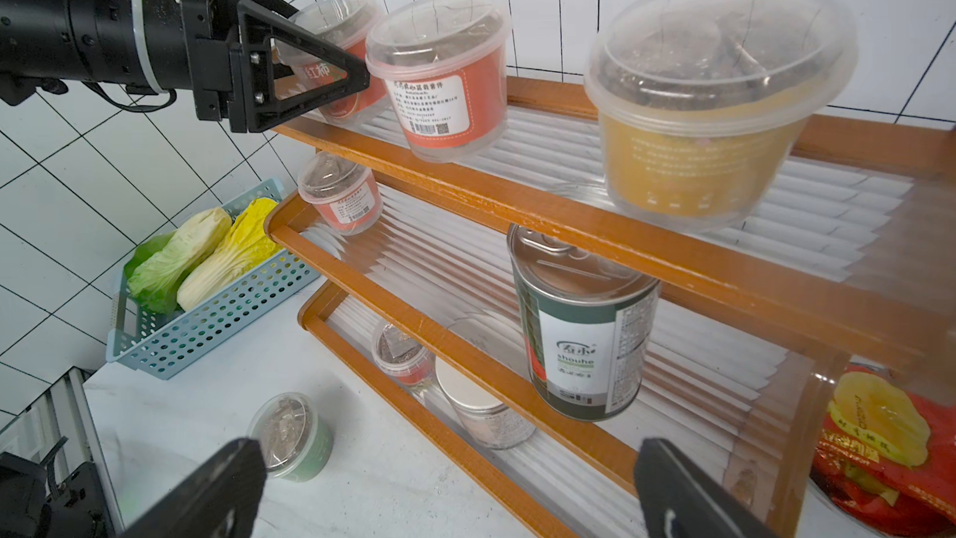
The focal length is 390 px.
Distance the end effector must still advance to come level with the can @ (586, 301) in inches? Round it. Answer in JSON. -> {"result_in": 3}
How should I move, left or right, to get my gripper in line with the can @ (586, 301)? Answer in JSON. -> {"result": "right"}
